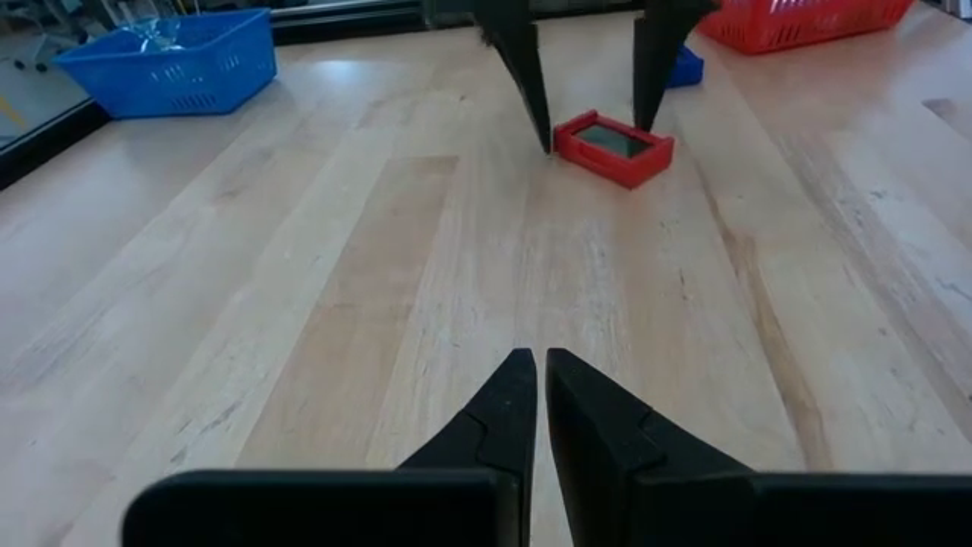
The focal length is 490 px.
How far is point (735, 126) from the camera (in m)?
0.300
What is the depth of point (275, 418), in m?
0.183
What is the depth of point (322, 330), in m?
0.214
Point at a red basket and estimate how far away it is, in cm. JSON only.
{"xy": [757, 25], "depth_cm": 35.4}
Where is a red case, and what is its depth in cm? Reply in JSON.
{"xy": [623, 169], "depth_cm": 26.0}
